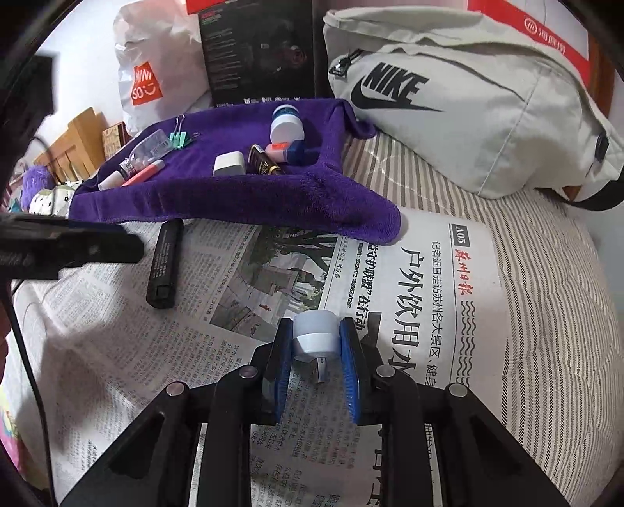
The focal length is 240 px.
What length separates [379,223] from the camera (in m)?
0.150

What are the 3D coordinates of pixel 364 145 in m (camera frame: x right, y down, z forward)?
(0.056, -0.141, 0.255)

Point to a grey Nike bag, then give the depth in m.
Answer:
(468, 101), 0.143 m

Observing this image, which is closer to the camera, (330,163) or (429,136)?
(330,163)

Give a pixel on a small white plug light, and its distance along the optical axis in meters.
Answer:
[315, 335], 0.107 meters

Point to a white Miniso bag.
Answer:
(156,78)

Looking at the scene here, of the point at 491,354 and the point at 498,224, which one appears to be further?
the point at 498,224

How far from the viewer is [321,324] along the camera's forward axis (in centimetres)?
11.0

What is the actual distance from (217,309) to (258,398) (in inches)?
3.05

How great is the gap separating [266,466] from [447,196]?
0.798 ft

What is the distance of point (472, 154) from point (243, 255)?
21.9 centimetres

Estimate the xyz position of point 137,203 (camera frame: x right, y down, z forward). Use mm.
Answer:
(-168, -58, 173)

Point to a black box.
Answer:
(259, 51)

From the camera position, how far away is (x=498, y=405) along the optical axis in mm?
89

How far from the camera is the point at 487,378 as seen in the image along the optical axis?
0.326 feet

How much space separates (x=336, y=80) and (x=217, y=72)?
0.223 m

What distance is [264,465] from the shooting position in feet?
0.241

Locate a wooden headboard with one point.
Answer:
[74, 148]

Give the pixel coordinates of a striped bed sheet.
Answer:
(546, 312)

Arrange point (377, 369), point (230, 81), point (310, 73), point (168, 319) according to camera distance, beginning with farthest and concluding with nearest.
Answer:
1. point (230, 81)
2. point (310, 73)
3. point (168, 319)
4. point (377, 369)

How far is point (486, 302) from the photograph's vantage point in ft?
0.400

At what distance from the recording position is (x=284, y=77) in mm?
304

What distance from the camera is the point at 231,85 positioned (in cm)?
32.5
